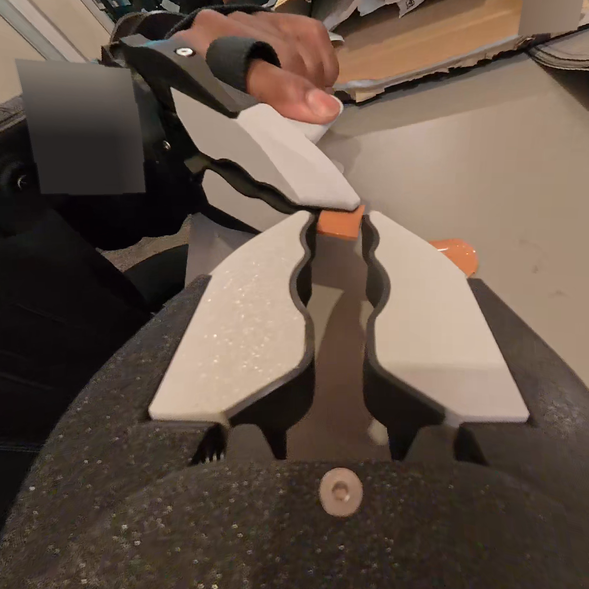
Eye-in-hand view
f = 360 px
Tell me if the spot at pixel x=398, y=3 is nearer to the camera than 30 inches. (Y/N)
Y
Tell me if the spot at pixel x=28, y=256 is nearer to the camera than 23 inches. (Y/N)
Y
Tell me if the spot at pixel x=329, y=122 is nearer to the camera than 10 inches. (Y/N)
Y
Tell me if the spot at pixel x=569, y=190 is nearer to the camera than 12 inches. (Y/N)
Y
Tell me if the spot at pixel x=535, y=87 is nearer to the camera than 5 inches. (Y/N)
N
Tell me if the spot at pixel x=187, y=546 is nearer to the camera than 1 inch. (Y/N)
N
